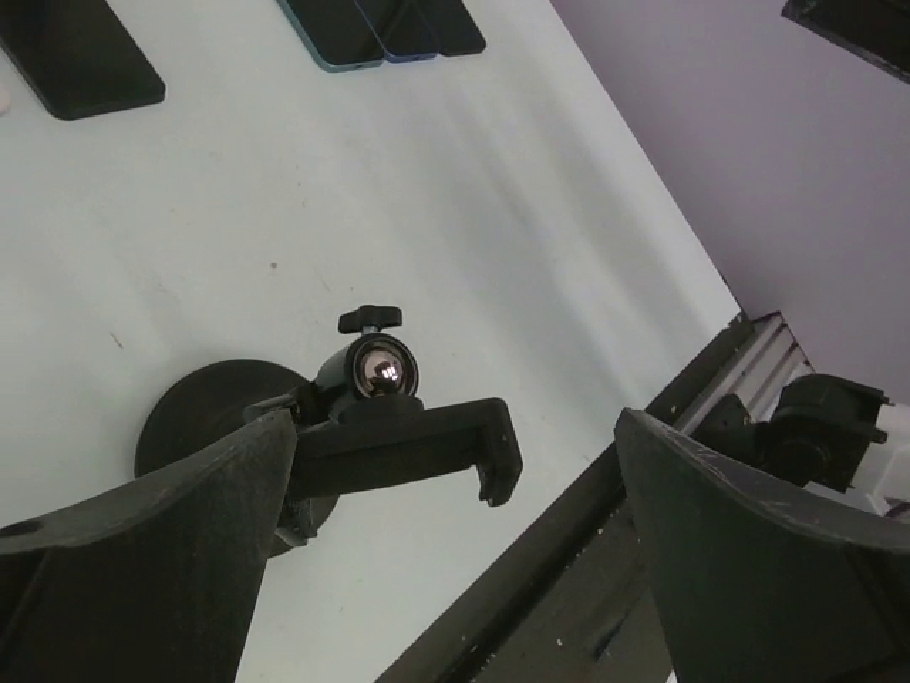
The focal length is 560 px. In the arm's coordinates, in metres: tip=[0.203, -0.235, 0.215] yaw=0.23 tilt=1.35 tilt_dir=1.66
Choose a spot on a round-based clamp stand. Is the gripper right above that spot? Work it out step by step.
Round-based clamp stand: pixel (391, 440)
Spot straight below the gripper: (423, 427)
Offset right in the picture ≈ -0.008 m
Offset up in the picture ≈ -0.004 m
Picture right, in the arm's axes = (cos(yaw), sin(yaw)) = (cos(0.23), sin(0.23)) = (0.974, 0.228)
Picture up, in the arm's axes = (-sin(yaw), cos(yaw)) = (-0.228, 0.974)
Move = offset right × picture right + offset up × picture up = -0.008 × (0.974, 0.228) + (-0.004) × (-0.228, 0.974) = (-0.007, -0.006) m
New position = tip + move = (0.203, -0.235) + (-0.007, -0.006) = (0.196, -0.241) m
Distance to move = √((-0.007)² + (-0.006)²) = 0.009 m
Lined up (within 0.02 m)? 0.009 < 0.02, so yes
